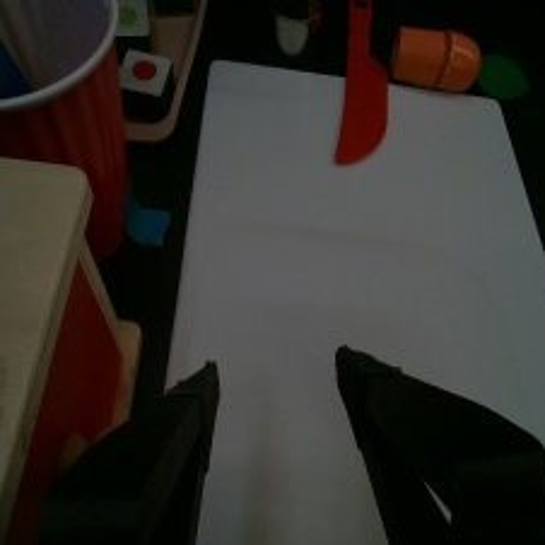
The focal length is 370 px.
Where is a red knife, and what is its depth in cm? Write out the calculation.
Position in the image: (365, 104)
Edge pixels: (346, 81), (387, 84)
Apparent size = √((387 − 346)² + (84 − 81)²) = 41 px
True size ≈ 3.7 cm
Distance from the camera = focal length × true size / apparent size = 370 × 3.7 / 41 = 33.4 cm
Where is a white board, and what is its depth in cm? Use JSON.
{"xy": [423, 256], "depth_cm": 26.7}
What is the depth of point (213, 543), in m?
0.189
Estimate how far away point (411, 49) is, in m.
0.321
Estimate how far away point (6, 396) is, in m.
0.107
